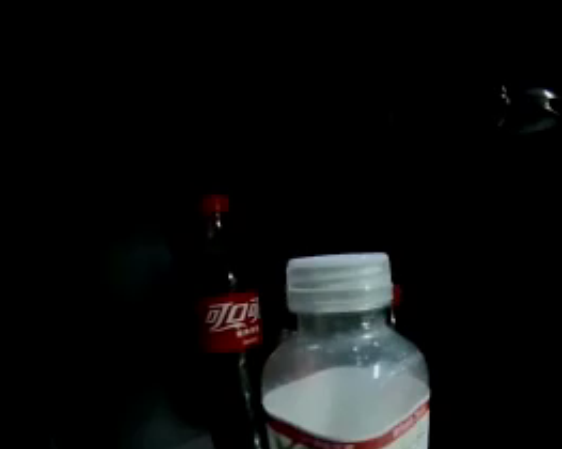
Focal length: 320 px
Q1. Estimate how far from the lens pixel (206,212) is. Measure in mm. Digits only.
A1. 279

Q2. Can you tell how far pixel (351,400) is from the camera, in mm? Digits only.
A2. 93

Q3. quick q: pixel (345,300) farther from cam than pixel (233,343)? Answer yes or no.
A3. No.

Q4. camera to pixel (298,293) distance pls
Measure in mm. Digits only.
A4. 118

